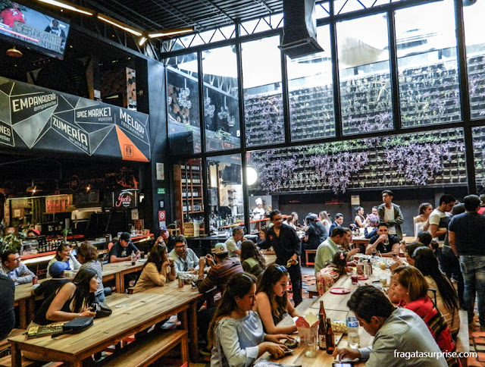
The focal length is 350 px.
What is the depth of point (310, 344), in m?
2.44
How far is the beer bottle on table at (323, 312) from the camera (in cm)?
251.1
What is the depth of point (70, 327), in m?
3.02
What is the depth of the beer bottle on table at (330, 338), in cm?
244.7
